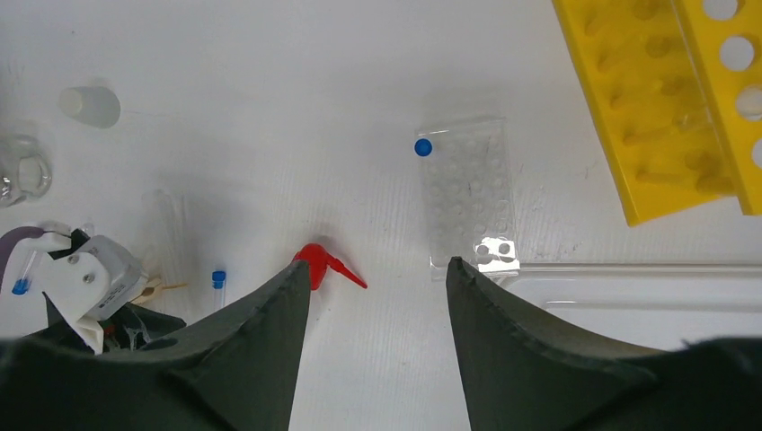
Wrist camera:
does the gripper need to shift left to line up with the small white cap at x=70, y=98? Yep.
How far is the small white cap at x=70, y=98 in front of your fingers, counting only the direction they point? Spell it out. Twenty-six centimetres.
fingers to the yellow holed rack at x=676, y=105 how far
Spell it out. Thirty centimetres.
